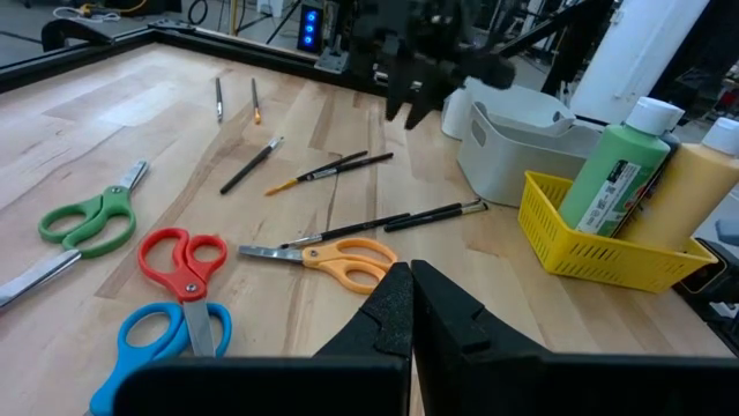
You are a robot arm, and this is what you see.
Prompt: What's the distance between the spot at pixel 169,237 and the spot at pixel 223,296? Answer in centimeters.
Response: 7 cm

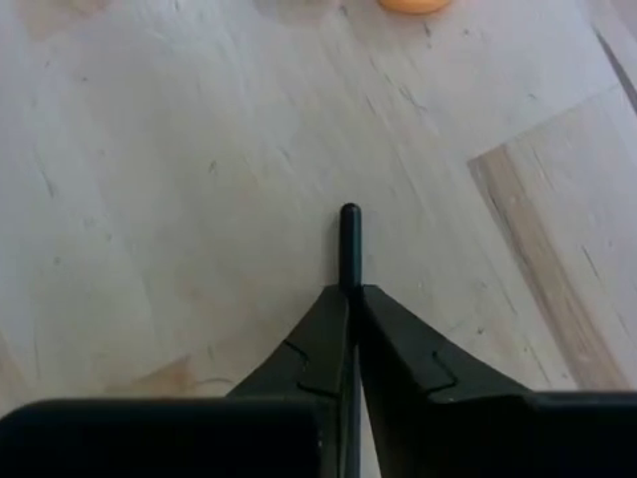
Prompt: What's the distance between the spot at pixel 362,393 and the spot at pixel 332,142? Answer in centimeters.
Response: 6 cm

